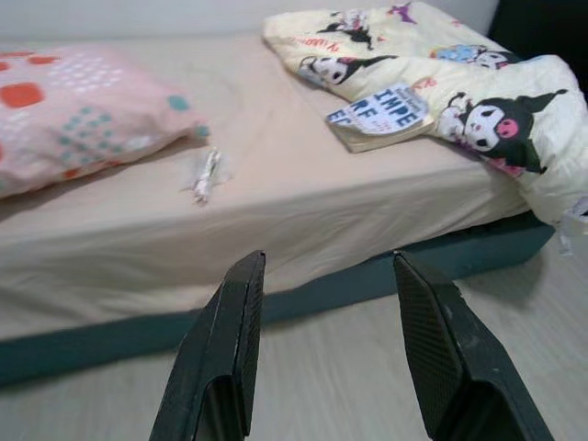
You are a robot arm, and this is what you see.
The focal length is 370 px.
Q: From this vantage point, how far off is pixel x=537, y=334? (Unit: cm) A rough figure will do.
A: 97 cm
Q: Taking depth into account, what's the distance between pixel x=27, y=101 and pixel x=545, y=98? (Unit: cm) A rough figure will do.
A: 94 cm
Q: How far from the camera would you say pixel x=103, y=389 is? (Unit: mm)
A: 850 mm
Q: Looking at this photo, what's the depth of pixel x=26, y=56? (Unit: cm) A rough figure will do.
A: 68 cm
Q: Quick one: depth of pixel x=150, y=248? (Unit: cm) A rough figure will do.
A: 66 cm
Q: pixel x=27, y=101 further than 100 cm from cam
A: no
